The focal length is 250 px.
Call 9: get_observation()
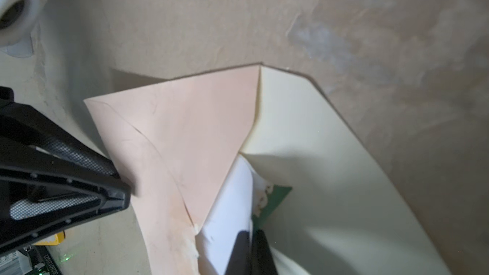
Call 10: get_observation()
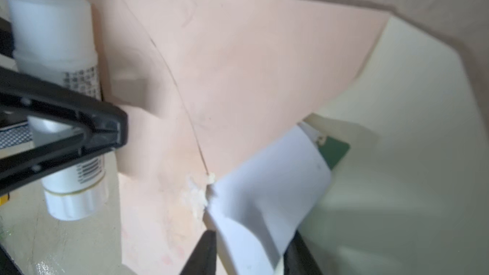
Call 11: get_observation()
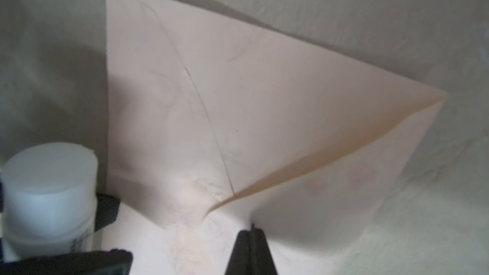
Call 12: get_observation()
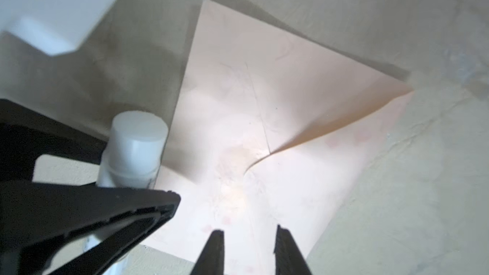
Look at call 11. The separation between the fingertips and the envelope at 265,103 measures 0.052 m.
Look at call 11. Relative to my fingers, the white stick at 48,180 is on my left.
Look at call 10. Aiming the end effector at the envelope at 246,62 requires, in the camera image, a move up.
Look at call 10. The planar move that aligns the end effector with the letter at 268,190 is 0.008 m right and 0.020 m up.
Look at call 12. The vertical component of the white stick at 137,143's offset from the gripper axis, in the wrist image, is 0.028 m up.
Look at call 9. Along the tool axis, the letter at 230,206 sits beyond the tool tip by 0.017 m.
